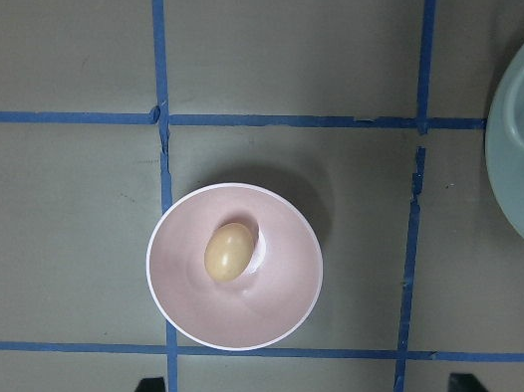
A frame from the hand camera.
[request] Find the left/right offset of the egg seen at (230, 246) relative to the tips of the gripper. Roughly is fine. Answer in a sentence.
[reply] Seen from the wrist camera, the egg seen at (230, 246) is offset from the fingertips by 2 inches to the left.
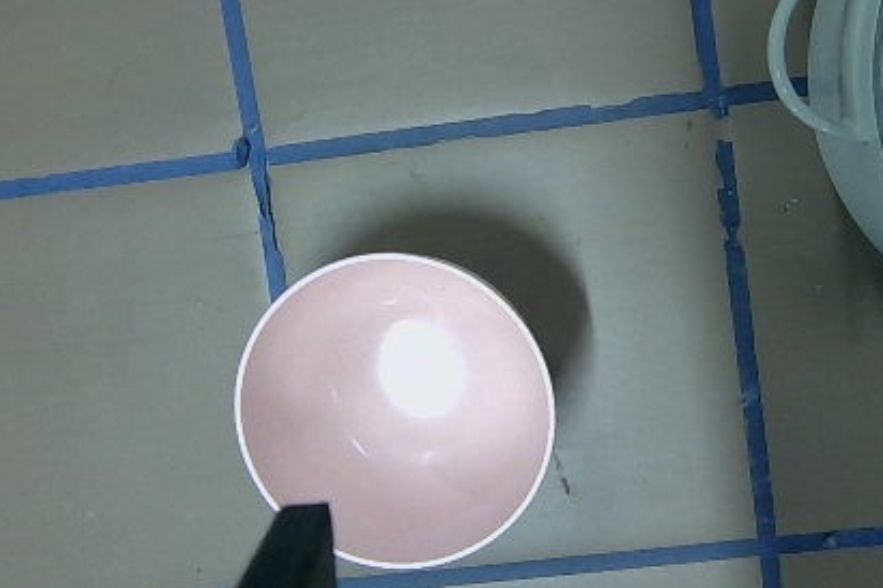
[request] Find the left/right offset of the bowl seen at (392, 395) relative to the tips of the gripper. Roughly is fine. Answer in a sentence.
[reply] Seen from the wrist camera, the bowl seen at (392, 395) is offset from the fingertips by 4 inches to the left.
